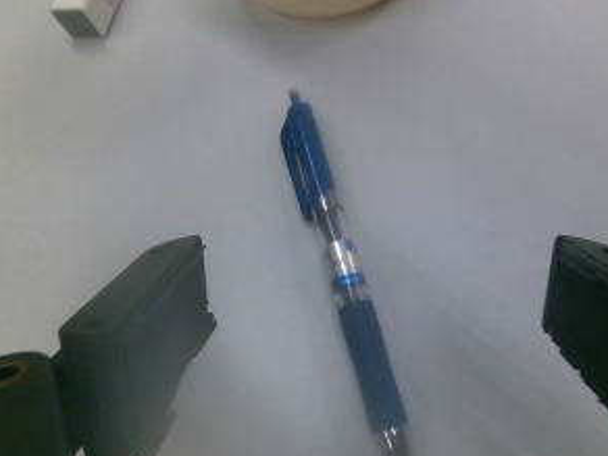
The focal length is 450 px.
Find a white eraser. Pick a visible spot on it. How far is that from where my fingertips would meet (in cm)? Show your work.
Where the fingertips would meet: pixel (372, 256), depth ≈ 11.2 cm
White eraser: pixel (90, 5), depth ≈ 21.8 cm
Ahead = object depth - fingertip depth = 21.8 - 11.2 = 10.6 cm
Right of the fingertips ≈ -12.8 cm
Down from the fingertips ≈ -11.6 cm
Total distance = √(ahead² + right² + down²) = √(10.6² + (-12.8)² + (-11.6)²) = 20.3 cm
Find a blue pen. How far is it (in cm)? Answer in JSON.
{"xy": [344, 263], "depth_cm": 15.3}
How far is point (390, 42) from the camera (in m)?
0.203
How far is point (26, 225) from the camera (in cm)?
18.6
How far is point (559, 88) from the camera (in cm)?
18.1
